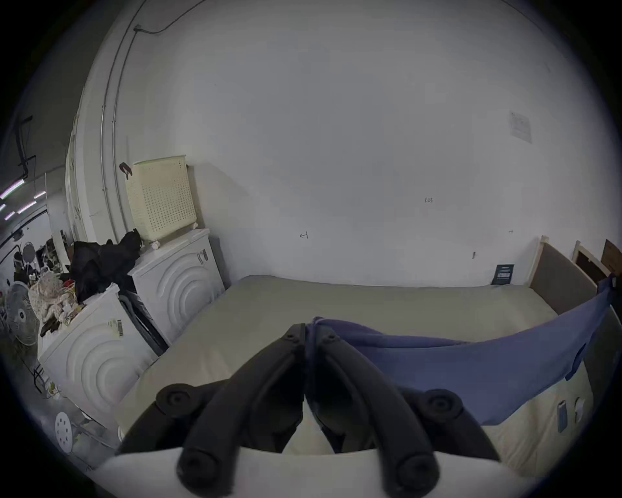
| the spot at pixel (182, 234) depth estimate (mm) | 962 |
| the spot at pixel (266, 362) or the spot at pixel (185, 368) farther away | spot at pixel (185, 368) |
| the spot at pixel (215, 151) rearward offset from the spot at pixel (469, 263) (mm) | 126 |
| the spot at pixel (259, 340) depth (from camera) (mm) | 658 |
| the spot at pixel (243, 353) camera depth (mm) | 598 |
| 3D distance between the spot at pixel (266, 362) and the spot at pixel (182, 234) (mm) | 1191 |
